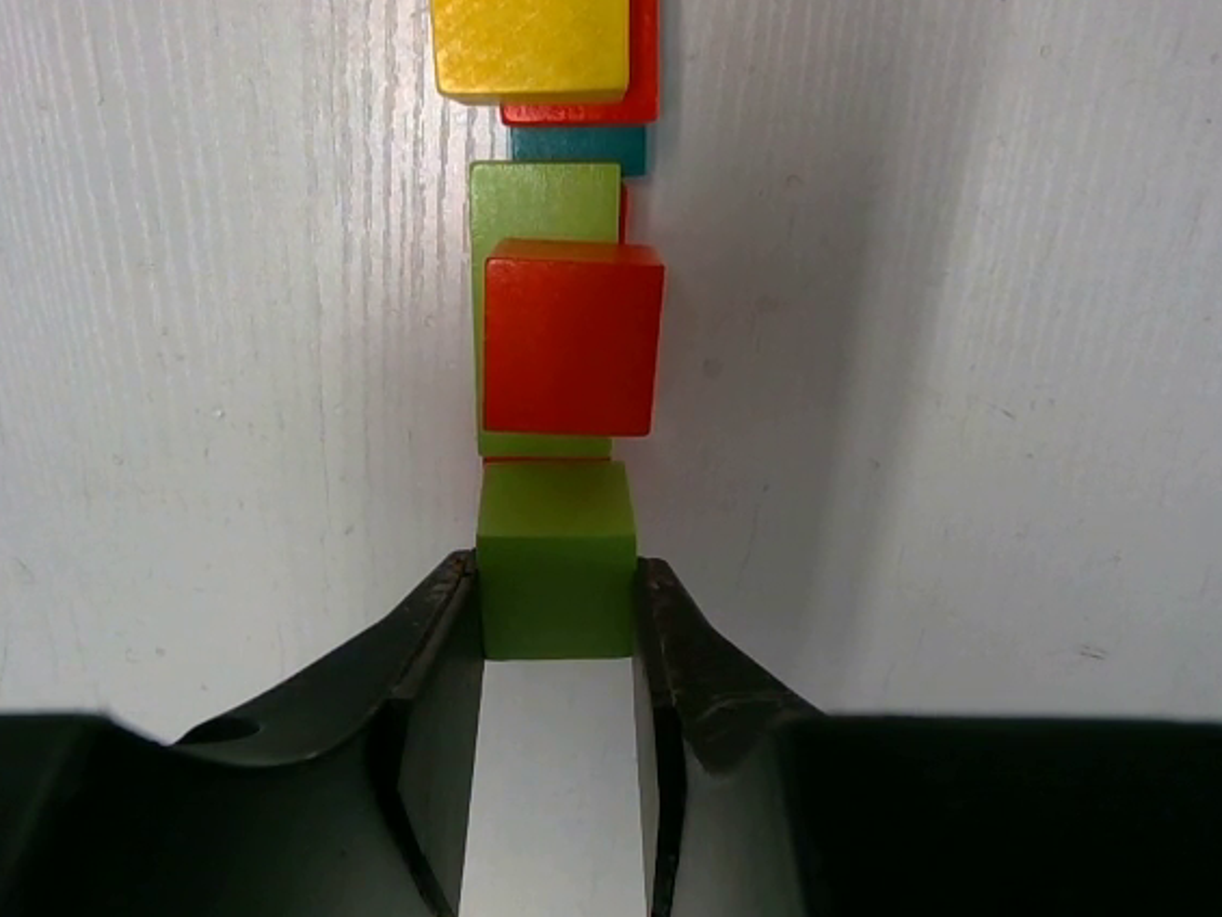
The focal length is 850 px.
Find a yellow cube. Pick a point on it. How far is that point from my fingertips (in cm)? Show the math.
Where the fingertips would meet: at (560, 577), depth ≈ 14.9 cm
Yellow cube: at (528, 24), depth ≈ 10.4 cm
Forward = object depth - fingertip depth = 10.4 - 14.9 = -4.5 cm
Right of the fingertips ≈ -0.2 cm
Down from the fingertips ≈ -7.3 cm
Total distance = sqrt(forward^2 + right^2 + down^2) = sqrt((-4.5)^2 + (-0.2)^2 + (-7.3)^2) = 8.6 cm
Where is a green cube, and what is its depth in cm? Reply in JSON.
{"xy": [517, 202], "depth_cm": 13.6}
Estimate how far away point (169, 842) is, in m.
0.046
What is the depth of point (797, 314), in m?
0.179
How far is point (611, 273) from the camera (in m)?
0.115
